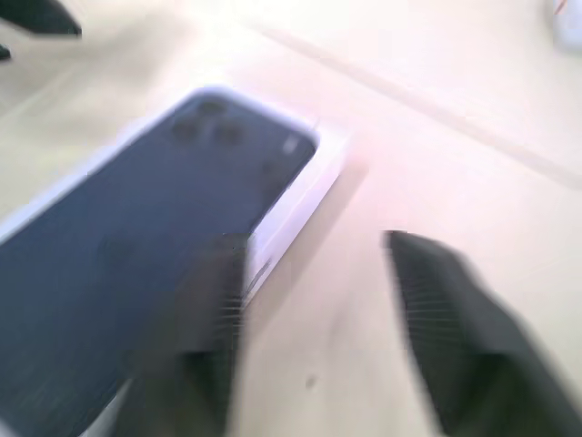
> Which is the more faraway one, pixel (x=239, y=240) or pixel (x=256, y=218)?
pixel (x=256, y=218)
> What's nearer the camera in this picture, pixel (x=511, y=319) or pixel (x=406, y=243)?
pixel (x=511, y=319)
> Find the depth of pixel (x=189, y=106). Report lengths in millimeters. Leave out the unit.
179
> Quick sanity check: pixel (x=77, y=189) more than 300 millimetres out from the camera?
No
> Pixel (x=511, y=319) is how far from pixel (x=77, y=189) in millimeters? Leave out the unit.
133
